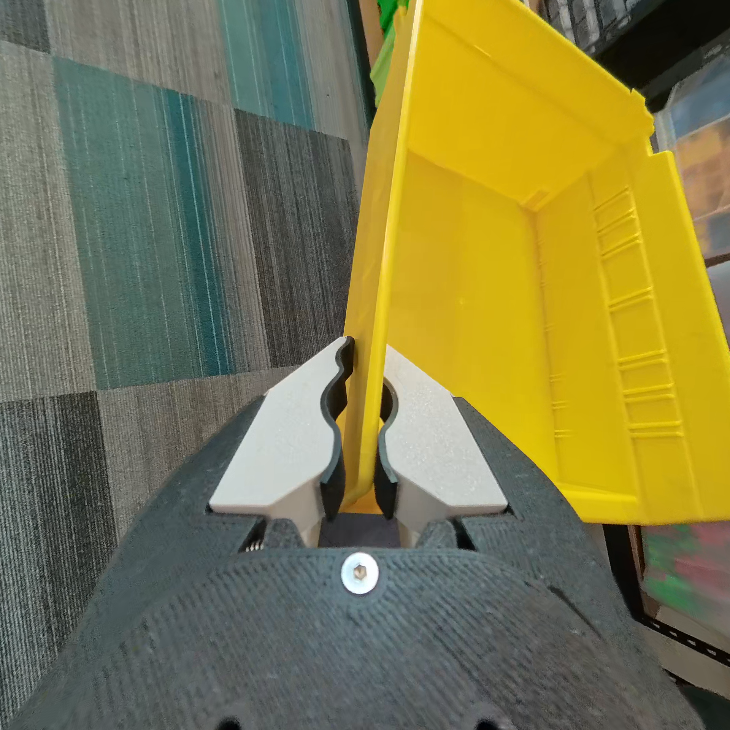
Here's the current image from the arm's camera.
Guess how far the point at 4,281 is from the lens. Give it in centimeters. Roughly 74.4 centimeters
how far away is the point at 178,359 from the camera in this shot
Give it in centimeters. Roughly 91.1 centimeters
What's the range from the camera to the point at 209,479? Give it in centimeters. Roughly 6.9 centimeters
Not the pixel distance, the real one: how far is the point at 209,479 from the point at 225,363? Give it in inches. Roughly 39.1 inches
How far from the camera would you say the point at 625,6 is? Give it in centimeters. Roughly 64.1 centimeters
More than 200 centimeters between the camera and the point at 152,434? No
